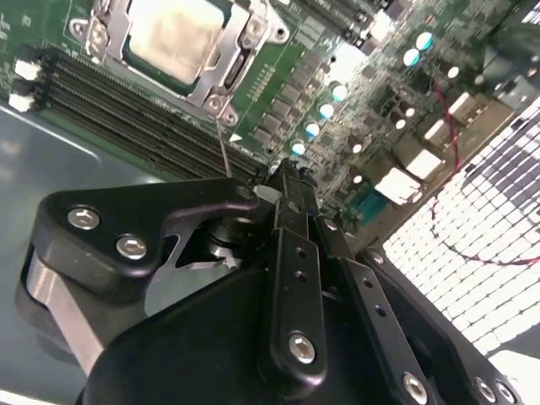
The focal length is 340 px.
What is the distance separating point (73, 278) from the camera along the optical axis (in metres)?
0.067

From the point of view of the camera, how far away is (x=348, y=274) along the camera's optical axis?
93 millimetres

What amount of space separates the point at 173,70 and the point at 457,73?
0.158 m

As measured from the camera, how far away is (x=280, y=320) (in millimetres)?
66

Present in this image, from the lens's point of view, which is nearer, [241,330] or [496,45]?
[241,330]

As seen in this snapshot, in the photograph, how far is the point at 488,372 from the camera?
8.3cm

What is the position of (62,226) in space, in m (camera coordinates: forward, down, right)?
(0.065, 0.005, -0.040)

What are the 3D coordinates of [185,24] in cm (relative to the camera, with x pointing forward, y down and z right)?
(17.0, -9.0, -4.3)

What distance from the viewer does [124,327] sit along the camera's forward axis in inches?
2.54

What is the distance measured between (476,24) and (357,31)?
0.065 metres

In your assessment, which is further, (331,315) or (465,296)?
(465,296)

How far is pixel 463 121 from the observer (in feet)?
0.614

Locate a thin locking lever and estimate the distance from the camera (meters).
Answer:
[227, 163], 0.216 meters

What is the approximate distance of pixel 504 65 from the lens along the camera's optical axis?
0.173m

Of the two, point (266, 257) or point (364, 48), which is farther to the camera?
point (364, 48)

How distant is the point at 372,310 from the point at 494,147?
13.5 cm

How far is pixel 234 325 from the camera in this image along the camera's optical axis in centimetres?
6.9

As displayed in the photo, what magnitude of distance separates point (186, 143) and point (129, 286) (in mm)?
158
